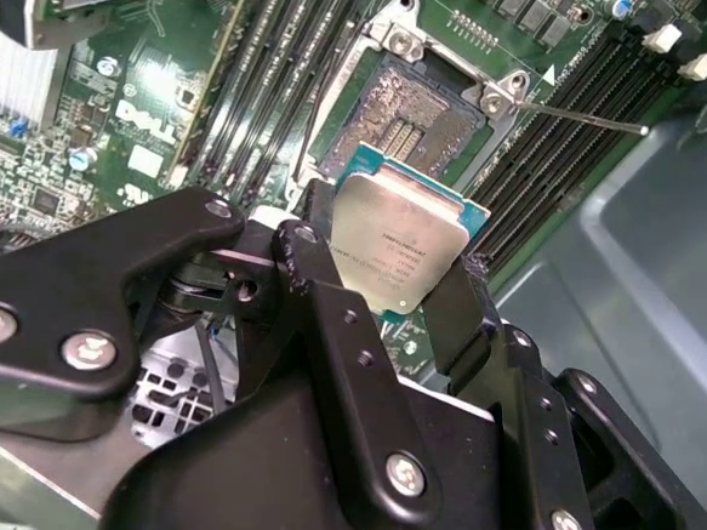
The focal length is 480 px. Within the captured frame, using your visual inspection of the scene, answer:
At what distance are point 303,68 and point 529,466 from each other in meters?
0.17

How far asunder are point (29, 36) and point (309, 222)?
95mm

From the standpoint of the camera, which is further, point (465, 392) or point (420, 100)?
point (420, 100)

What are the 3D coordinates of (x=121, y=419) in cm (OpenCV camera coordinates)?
(-3.1, 2.1, 6.5)

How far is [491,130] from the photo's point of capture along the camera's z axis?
8.19 inches

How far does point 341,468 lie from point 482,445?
3.3 cm

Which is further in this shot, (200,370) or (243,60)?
(200,370)

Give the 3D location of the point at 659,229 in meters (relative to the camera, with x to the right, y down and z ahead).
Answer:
(0.121, -0.014, 0.187)

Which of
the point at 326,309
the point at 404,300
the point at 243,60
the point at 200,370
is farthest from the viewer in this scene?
the point at 200,370

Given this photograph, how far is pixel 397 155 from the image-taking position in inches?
8.44

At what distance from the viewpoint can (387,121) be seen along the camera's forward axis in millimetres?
206

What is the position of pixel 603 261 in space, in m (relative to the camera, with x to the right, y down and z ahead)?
(0.106, -0.002, 0.202)

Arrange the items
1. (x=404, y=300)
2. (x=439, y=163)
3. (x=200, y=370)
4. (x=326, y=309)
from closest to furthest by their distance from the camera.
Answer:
(x=326, y=309) < (x=404, y=300) < (x=439, y=163) < (x=200, y=370)

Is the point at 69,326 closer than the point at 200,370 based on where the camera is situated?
Yes

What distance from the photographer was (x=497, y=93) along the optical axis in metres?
0.20

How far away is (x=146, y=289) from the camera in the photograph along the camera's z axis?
85mm

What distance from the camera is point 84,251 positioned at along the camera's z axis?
7.4 cm

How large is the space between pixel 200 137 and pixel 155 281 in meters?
0.14

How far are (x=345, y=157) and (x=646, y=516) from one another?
0.552 ft

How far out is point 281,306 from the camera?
0.10 meters

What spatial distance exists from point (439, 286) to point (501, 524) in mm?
88

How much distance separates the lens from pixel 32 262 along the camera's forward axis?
67 mm

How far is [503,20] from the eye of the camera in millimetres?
185
